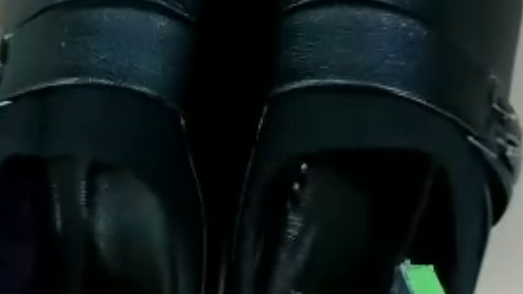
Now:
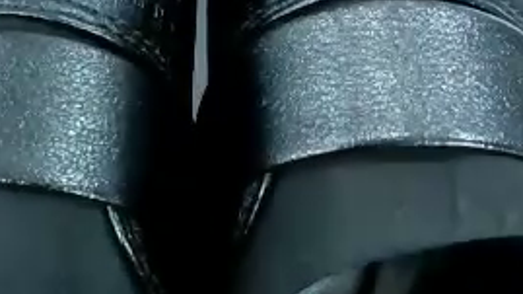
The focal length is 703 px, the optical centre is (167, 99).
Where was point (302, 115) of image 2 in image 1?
moved
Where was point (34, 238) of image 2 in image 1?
moved
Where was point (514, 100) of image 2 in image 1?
moved
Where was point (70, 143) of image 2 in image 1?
moved
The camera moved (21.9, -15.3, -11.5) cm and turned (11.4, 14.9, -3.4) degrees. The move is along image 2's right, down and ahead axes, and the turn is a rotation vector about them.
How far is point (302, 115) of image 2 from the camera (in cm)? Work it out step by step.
In image 1: it moved, so can't triangulate
Estimated depth: about 10.3 cm
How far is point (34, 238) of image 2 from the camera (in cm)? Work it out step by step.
In image 1: it moved, so can't triangulate
Estimated depth: about 9.5 cm
